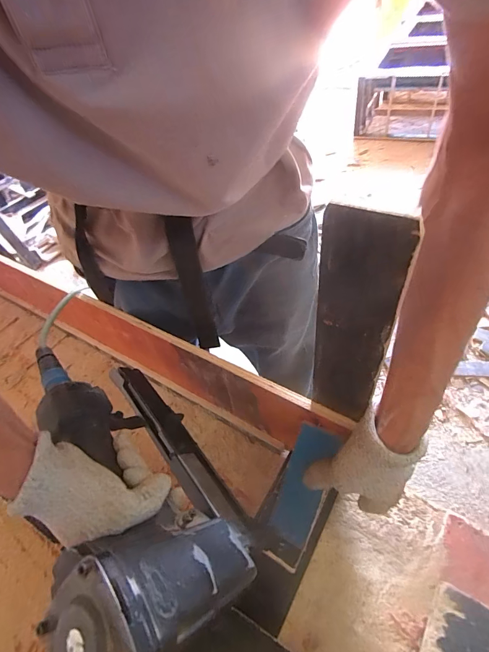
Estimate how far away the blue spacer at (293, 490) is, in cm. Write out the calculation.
Endpoints: (322, 429), (284, 540)
Actual size ≈ 13.8 cm
Apparent size = √((322 − 284)² + (540 − 429)²) = 117 px
Focal length ≈ 340 px
Depth = focal length × actual size ÷ apparent size = 340 × 13.8 ÷ 117 = 40.1 cm
